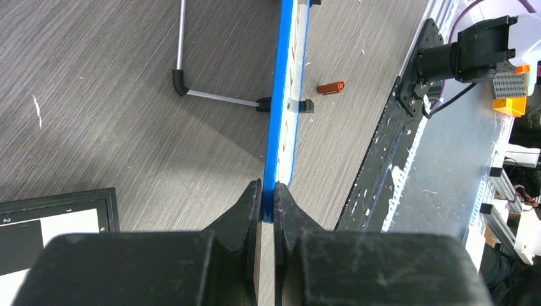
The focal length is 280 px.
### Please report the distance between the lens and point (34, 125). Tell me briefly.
Roughly 21.5 cm.

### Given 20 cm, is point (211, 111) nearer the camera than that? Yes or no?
no

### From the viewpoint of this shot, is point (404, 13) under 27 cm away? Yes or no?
no

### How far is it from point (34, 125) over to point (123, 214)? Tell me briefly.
Roughly 10.1 cm.

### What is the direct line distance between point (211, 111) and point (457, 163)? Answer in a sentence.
It comes to 62.8 cm.

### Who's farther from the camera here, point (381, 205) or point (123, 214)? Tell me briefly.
Point (381, 205).

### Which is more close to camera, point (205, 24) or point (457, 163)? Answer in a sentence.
The closer one is point (205, 24).

